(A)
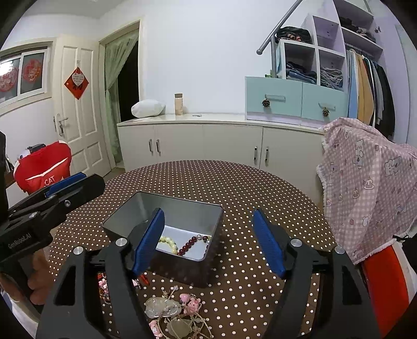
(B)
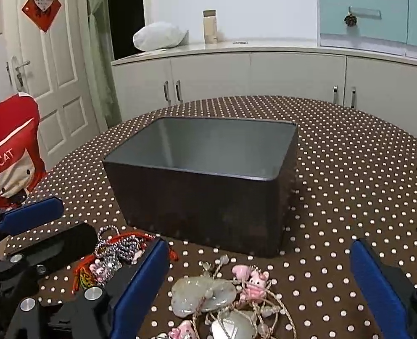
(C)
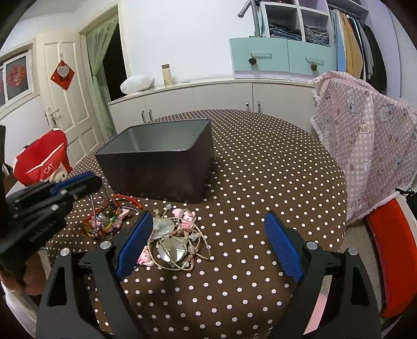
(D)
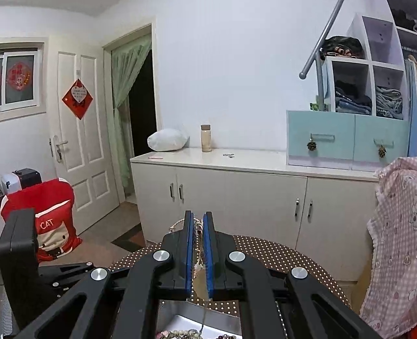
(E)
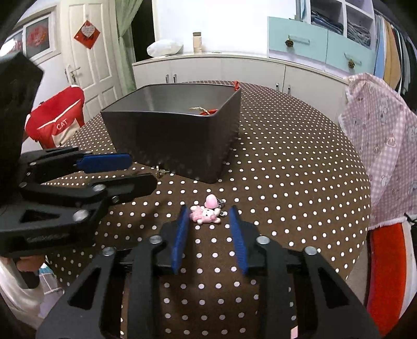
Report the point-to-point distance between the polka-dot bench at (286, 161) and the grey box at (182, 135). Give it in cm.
11.9cm
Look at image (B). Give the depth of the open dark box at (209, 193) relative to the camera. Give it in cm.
16.4cm
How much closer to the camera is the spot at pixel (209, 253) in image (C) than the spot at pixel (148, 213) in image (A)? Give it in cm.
12.9cm
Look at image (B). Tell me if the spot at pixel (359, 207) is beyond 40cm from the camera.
no
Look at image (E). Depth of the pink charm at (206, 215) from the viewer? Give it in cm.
12.2cm
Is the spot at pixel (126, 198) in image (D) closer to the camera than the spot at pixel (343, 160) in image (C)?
no
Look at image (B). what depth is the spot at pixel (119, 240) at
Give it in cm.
20.3cm
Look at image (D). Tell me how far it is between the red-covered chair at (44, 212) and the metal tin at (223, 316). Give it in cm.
100.6cm
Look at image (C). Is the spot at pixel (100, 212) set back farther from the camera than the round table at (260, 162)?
no
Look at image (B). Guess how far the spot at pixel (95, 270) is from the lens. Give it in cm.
17.6cm
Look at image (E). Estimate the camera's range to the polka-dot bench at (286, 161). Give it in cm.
16.7cm
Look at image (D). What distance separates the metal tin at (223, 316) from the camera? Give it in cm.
24.8cm
